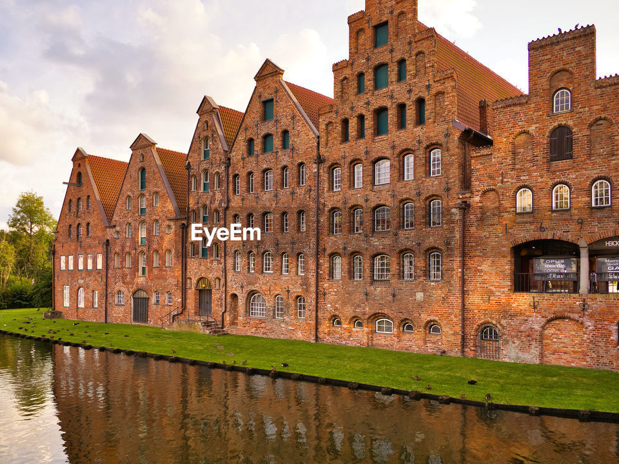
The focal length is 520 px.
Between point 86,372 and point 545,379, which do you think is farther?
point 86,372

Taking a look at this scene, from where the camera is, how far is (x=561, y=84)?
73.1 ft

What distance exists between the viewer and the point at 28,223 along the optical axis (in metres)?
79.0

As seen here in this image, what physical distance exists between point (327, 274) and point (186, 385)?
11.2 m

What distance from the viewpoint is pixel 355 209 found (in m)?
29.1

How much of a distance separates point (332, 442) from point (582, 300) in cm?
1301

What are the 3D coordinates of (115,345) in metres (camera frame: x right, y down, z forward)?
(-11.67, 6.83, 31.24)

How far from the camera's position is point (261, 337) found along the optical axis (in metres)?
32.4

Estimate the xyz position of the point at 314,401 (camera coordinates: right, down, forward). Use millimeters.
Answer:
(191, 6000, 18602)

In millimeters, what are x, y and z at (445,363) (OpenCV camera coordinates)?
(5950, 5731, 23037)

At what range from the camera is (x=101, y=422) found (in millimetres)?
16149

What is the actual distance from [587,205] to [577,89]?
15.9 ft

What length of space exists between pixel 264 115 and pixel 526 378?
22148 mm

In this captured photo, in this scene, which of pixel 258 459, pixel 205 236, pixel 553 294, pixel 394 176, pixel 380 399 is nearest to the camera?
pixel 258 459

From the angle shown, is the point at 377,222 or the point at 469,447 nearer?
the point at 469,447

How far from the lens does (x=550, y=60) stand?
22.4 meters

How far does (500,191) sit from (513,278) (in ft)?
12.9

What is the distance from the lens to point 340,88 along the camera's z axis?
97.8 ft

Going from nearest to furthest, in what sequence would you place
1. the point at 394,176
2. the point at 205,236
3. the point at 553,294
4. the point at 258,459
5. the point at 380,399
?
the point at 258,459
the point at 380,399
the point at 553,294
the point at 394,176
the point at 205,236

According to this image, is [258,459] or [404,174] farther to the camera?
[404,174]

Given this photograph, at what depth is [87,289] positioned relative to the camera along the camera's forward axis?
46404mm

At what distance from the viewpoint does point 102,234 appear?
45.3 meters

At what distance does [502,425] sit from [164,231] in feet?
98.7
